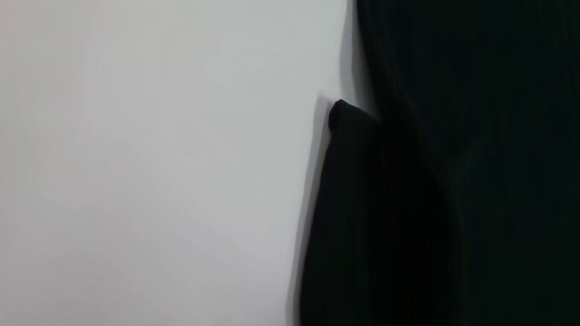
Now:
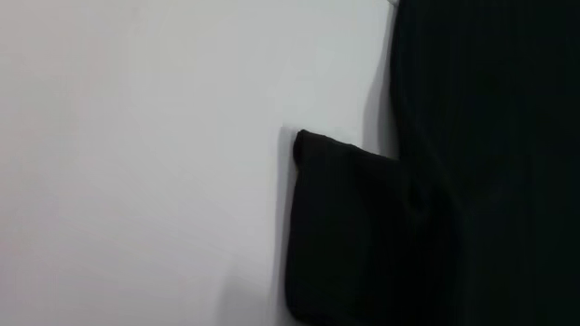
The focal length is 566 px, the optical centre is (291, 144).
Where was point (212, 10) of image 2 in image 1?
out of view
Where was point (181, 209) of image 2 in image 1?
[68, 121]
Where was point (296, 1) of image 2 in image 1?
out of view
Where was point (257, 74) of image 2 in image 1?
out of view
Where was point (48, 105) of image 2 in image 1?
out of view
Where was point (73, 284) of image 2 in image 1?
out of view
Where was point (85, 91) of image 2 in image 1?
out of view
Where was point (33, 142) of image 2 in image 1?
out of view
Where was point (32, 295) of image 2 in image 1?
out of view
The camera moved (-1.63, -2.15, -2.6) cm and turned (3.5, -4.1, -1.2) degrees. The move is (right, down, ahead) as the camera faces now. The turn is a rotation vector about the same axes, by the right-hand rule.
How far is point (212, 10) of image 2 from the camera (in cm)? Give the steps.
In image 1: out of view, so can't triangulate
Estimated depth ≈ 26.6 cm
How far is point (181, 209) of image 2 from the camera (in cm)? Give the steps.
In image 1: (68, 121)
Lens distortion: small
With the camera's turn undone = (68, 121) rotated by (-3.5, 4.1, 1.2) degrees = (114, 152)
Shift in x = 114 - 181 = -67 px
Pixels from centre = 114 - 291 = -177 px
Depth = (focal length · move right - pixels from centre · move ahead) / shift = (566 · (-1.63) - (-177) · (-2.6)) / (-67) = (-922.58 - 460.2) / (-67) = -1382.78 / (-67) = 20.6 cm
